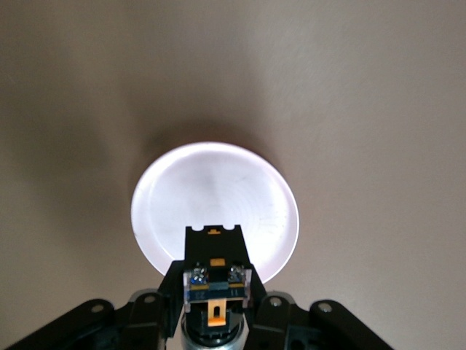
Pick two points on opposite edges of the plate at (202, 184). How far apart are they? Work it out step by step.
Physical size ≈ 18.3 cm
Edges: (132, 203), (297, 217)
Size in the image = √((297 - 132)² + (217 - 203)²) = 166 px
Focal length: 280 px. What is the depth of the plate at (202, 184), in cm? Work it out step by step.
Depth = focal length × physical size / size in the image = 280 × 18.3 / 166 = 30.9 cm
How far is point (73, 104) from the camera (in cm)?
29.9
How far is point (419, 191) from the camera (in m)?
0.30
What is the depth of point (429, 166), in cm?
29.0
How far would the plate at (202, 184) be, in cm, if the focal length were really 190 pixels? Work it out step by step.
Depth = focal length × physical size / size in the image = 190 × 18.3 / 166 = 20.9 cm
